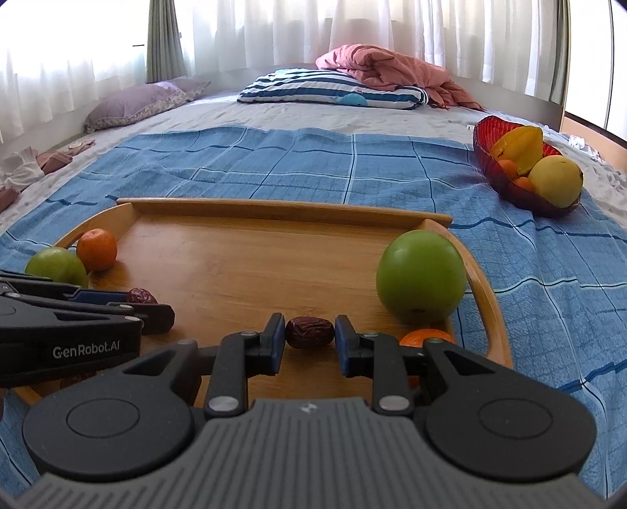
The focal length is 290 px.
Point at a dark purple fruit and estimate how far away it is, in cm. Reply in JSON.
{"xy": [303, 331], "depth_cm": 14.8}
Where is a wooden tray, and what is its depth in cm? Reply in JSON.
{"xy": [229, 264], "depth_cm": 23.5}
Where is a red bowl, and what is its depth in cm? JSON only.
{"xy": [488, 131], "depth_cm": 40.1}
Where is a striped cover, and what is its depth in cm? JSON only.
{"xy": [310, 85], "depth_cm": 95.0}
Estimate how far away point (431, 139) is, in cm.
51.0
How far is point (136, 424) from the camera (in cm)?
4.4
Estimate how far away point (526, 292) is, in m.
0.20
